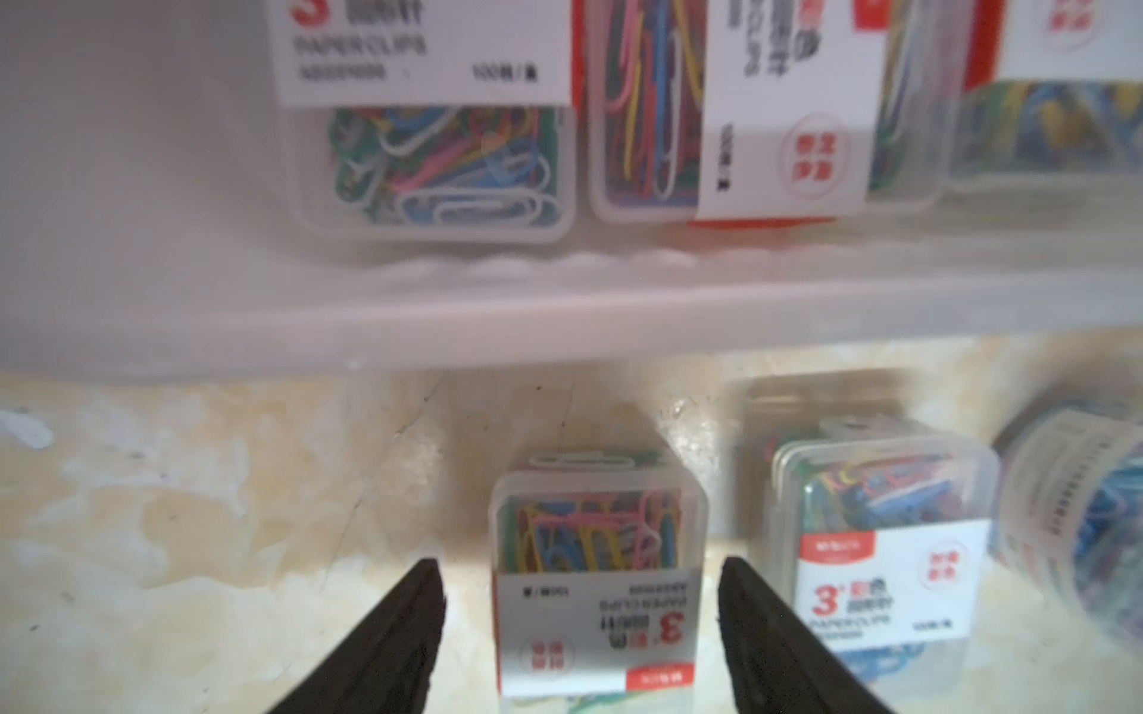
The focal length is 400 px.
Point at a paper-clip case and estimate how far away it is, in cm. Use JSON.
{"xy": [600, 526], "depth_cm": 9.5}
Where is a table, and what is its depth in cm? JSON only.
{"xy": [186, 526], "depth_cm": 10.8}
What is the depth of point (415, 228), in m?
0.077
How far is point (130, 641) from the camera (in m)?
0.114
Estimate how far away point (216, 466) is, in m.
0.105
